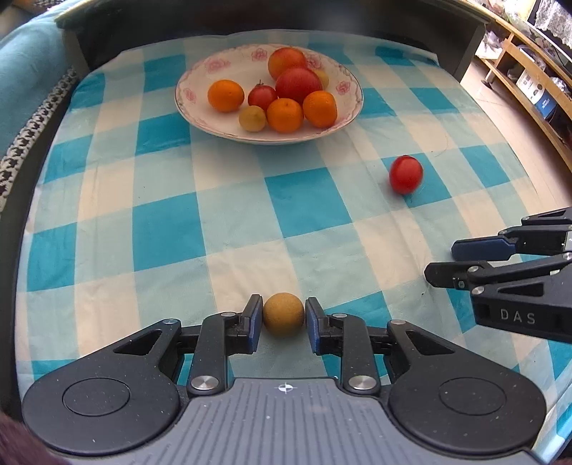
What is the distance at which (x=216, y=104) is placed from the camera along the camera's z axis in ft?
0.730

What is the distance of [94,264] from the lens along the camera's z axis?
16.9 centimetres

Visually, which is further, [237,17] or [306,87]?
[237,17]

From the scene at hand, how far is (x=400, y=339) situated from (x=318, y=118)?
0.193 m

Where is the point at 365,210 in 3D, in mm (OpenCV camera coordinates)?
(65, -26, 209)

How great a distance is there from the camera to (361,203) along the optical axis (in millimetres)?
212

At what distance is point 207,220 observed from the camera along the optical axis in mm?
195

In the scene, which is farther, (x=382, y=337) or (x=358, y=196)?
(x=358, y=196)

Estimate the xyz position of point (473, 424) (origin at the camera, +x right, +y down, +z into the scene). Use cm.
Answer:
(4.2, 4.0, 3.7)

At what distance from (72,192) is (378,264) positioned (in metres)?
0.278

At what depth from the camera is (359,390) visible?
58 mm

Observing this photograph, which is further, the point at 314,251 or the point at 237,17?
the point at 237,17

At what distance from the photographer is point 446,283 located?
0.519ft

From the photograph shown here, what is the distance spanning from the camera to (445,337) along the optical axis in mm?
166

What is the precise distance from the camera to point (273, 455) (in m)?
0.039

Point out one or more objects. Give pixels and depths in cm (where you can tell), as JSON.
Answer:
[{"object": "small brown-yellow round fruit", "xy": [284, 314], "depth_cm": 14.3}, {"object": "floral plate", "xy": [199, 118]}, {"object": "blue-and-white checked cloth", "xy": [178, 222], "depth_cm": 19.3}]

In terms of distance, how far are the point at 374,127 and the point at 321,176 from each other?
95 mm

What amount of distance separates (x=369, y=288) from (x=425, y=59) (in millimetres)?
412
